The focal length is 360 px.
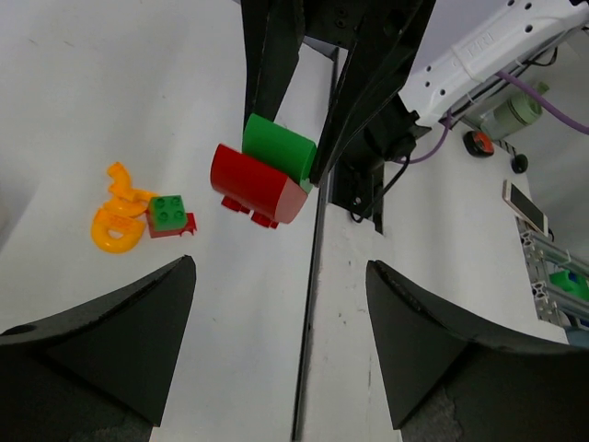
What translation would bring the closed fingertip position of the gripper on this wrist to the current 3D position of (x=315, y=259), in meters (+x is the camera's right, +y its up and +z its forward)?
(0.036, -0.031, 0.344)

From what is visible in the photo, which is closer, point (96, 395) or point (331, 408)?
point (96, 395)

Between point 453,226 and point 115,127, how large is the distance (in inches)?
23.41

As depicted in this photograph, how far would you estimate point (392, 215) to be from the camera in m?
0.618

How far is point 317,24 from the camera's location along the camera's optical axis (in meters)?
0.187

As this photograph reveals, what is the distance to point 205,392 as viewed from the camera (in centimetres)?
35.6

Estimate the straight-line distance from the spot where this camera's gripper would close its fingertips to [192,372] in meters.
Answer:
0.264

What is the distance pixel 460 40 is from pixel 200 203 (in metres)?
0.367

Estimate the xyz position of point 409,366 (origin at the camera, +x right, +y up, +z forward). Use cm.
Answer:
(3.1, -3.8, 9.5)

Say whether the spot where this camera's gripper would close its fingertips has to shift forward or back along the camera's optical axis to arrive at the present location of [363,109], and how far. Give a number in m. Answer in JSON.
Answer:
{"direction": "forward", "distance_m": 0.032}

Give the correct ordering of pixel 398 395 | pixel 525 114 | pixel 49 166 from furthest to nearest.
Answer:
pixel 525 114, pixel 49 166, pixel 398 395

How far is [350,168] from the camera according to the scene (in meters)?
0.576

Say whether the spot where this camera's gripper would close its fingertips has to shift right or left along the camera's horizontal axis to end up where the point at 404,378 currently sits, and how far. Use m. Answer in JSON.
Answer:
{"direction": "right", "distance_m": 0.037}

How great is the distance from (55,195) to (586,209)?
1.181 metres

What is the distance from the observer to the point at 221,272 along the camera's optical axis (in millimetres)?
416

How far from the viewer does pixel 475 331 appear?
7.7cm

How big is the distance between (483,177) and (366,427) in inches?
25.13

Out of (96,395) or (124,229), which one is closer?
(96,395)

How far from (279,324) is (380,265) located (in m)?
0.311

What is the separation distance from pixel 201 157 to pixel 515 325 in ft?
2.057

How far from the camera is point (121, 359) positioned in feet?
0.292

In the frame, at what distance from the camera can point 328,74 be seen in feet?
2.241

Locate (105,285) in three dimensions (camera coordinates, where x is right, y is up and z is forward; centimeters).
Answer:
(-18.4, -6.1, 35.0)

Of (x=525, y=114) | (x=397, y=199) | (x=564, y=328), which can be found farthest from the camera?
(x=525, y=114)

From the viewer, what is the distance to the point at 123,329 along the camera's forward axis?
0.090m

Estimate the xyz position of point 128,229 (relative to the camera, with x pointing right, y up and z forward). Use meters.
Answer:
(-0.172, -0.007, 0.374)

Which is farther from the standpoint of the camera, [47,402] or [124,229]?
[124,229]
